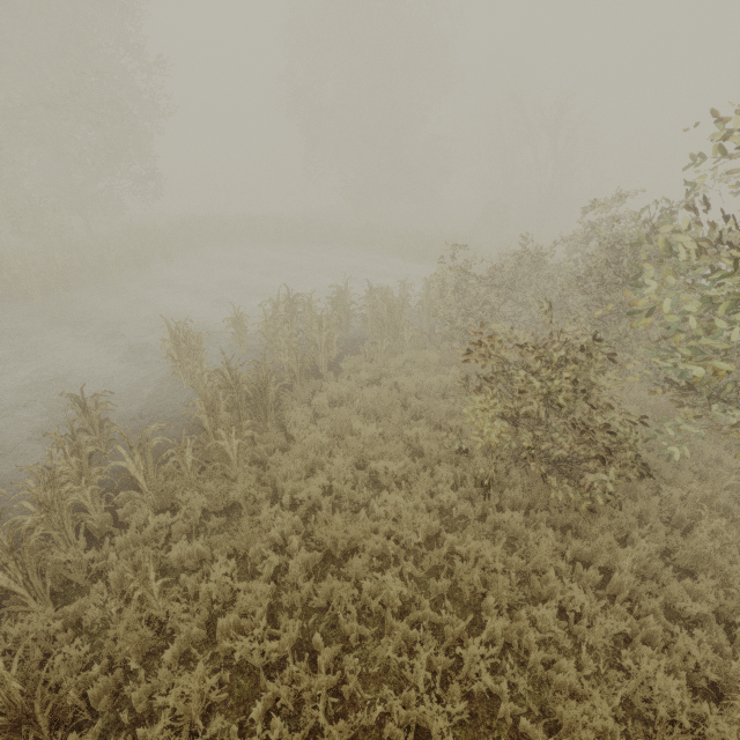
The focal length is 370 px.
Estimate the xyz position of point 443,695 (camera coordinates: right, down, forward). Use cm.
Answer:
(83, 368, 419)

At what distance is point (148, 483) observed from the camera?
5863 millimetres

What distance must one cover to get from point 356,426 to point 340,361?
397cm

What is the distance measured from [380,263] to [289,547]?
67.1 ft

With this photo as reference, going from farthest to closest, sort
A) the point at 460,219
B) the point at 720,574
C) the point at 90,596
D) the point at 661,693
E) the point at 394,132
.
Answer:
1. the point at 460,219
2. the point at 394,132
3. the point at 720,574
4. the point at 90,596
5. the point at 661,693

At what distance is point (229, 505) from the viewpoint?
6477 millimetres

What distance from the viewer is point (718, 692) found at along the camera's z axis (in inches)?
176

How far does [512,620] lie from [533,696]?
0.81 meters

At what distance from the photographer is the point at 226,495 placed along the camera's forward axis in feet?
20.8

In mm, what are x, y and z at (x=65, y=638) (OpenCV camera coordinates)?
(-3773, 3329, 4582)

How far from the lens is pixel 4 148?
16.2 meters

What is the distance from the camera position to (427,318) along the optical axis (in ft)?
44.4

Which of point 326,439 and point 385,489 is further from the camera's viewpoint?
point 326,439

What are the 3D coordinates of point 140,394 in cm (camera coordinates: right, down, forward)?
(-600, 65, 967)

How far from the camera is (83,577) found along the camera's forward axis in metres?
5.25

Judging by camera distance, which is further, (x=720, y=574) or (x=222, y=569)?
(x=720, y=574)

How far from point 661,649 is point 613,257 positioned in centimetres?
687

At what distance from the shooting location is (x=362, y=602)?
16.9ft

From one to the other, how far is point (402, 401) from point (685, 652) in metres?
6.40

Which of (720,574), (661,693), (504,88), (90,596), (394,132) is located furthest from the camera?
(504,88)
